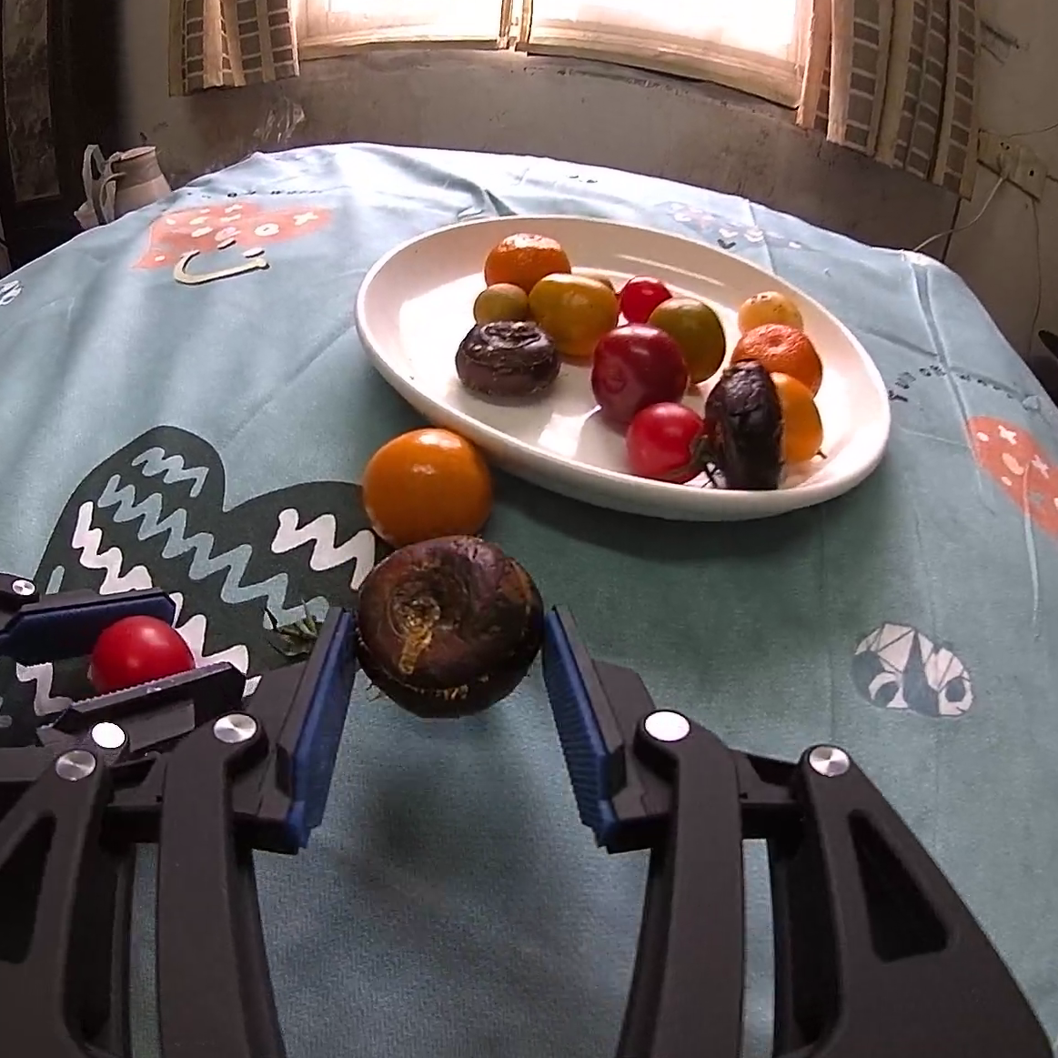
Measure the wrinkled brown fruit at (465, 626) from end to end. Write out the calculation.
Actual span ≈ 4.0 cm
Edge pixels: (357, 626), (540, 626)
Span in pixels = 540 − 357 = 183 px
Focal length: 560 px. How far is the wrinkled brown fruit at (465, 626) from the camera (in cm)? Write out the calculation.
Depth = focal length × actual span / span in pixels = 560 × 4.0 / 183 = 12.2 cm
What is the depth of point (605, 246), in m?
0.327
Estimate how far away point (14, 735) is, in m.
0.118
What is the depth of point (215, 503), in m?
0.193
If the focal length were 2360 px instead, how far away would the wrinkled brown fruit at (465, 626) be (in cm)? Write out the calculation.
Depth = focal length × actual span / span in pixels = 2360 × 4.0 / 183 = 51.6 cm
